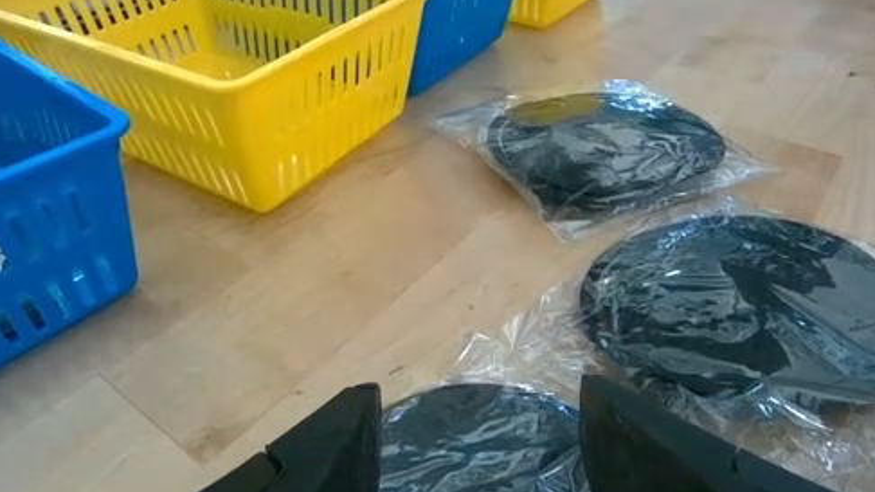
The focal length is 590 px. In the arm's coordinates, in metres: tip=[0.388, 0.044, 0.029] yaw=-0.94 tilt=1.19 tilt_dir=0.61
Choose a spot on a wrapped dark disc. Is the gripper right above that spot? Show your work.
Wrapped dark disc: pixel (470, 478)
Going straight down, the gripper lands at: (462, 481)
Offset right in the image ≈ 0.002 m
Offset up in the image ≈ 0.001 m
Image right, in the arm's axes = (cos(yaw), sin(yaw)) = (cos(-0.94), sin(-0.94)) = (0.590, -0.808)
Image up, in the arm's axes = (-sin(yaw), cos(yaw)) = (0.808, 0.590)
Move = offset right * image right + offset up * image up = 0.002 * (0.590, -0.808) + 0.001 * (0.808, 0.590) = (0.002, -0.001) m
New position = tip + move = (0.388, 0.044) + (0.002, -0.001) = (0.390, 0.043) m
Distance to move = sqrt(0.002^2 + (-0.001)^2) = 0.002 m
Lined up (within 0.02 m)? 0.002 < 0.02, so yes
